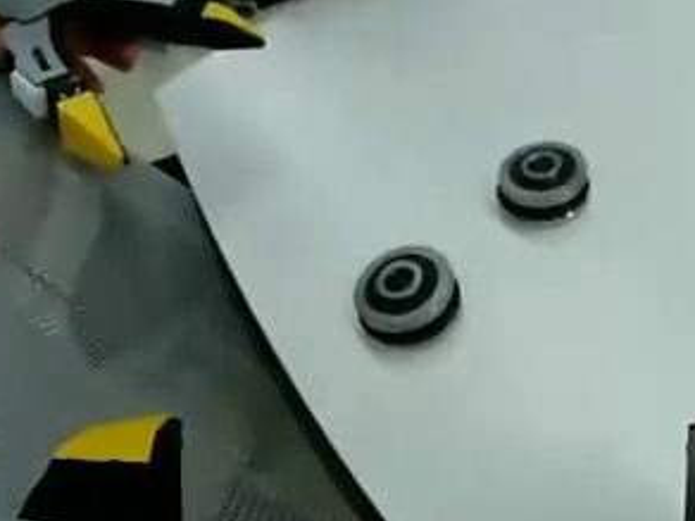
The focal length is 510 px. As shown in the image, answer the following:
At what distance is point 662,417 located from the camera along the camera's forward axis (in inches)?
5.61

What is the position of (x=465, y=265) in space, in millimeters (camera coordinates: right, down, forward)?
(52, 3, 221)

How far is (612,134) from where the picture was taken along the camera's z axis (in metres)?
0.237

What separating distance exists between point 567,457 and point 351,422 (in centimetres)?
8.3

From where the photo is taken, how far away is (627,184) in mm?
211

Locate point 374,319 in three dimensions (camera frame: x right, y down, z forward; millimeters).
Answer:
(10, 24, 200)

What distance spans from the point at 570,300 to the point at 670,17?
0.269 m

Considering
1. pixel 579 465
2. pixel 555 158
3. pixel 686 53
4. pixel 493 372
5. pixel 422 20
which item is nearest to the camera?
pixel 579 465

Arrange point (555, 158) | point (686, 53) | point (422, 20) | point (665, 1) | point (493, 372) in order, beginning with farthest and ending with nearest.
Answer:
point (422, 20) → point (665, 1) → point (686, 53) → point (555, 158) → point (493, 372)

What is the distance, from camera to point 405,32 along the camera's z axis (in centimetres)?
41.6

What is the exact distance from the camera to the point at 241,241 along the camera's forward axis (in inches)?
11.61

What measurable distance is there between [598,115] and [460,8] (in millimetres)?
227

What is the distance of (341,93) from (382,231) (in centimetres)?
16.7

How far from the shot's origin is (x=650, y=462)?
0.444 feet

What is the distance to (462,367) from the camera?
189 millimetres

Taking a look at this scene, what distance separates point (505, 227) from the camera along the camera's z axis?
0.740 feet

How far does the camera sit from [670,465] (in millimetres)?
131

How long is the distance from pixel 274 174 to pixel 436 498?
233mm

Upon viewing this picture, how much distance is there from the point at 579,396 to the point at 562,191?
89 millimetres

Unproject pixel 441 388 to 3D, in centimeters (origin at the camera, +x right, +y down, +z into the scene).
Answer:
(3.4, 5.0, 18.7)

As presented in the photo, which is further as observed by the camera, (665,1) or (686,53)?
(665,1)

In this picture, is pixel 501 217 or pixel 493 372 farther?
pixel 501 217

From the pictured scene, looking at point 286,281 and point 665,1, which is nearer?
point 286,281
